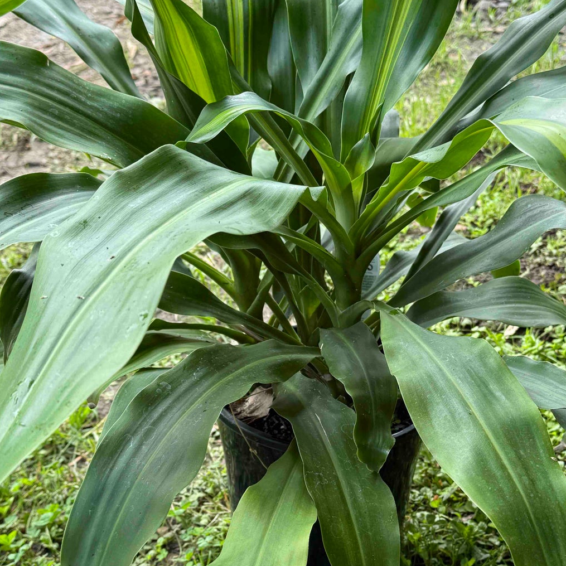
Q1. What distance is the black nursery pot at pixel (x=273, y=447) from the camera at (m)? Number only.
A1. 1.27

